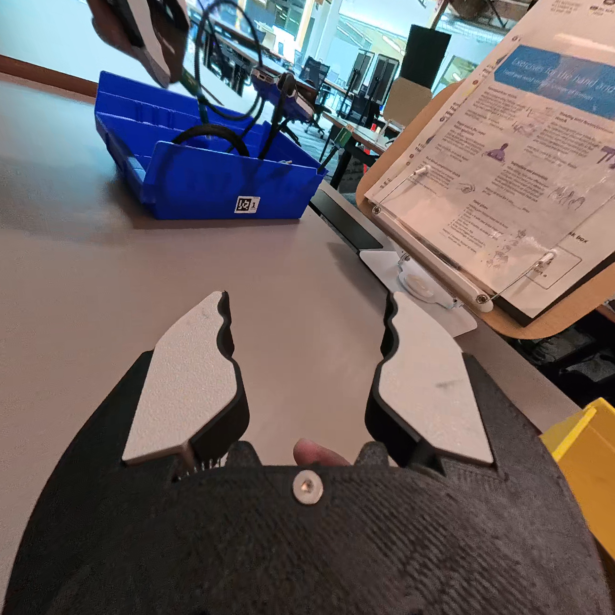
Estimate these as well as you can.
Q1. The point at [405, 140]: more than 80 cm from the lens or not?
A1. Nope

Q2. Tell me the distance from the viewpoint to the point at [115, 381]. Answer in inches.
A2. 7.7 in

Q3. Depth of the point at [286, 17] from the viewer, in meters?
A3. 4.904 m

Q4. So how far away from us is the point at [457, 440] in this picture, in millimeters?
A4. 62 mm

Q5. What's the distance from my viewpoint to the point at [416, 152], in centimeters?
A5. 39.0 cm

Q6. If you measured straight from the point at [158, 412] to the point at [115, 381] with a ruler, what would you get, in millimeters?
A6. 170 mm

